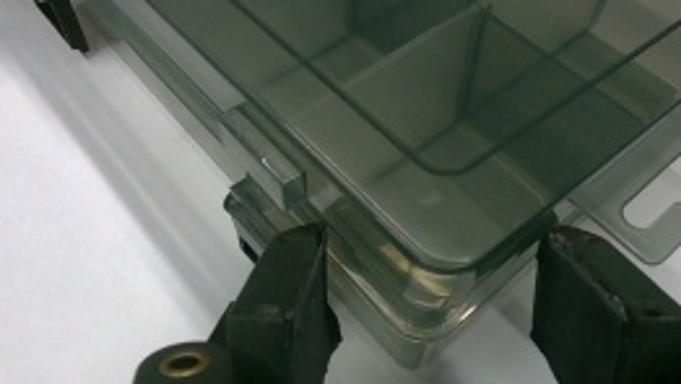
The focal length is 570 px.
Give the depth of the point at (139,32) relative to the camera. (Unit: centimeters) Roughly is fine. Somewhere near 12 centimeters.
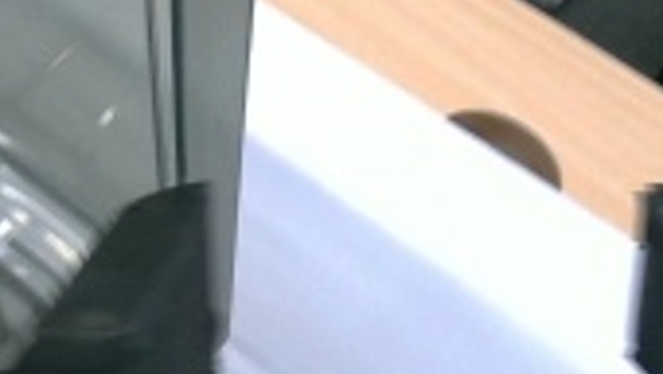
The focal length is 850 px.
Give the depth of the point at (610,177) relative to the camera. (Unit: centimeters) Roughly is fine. Somewhere near 30 centimeters.
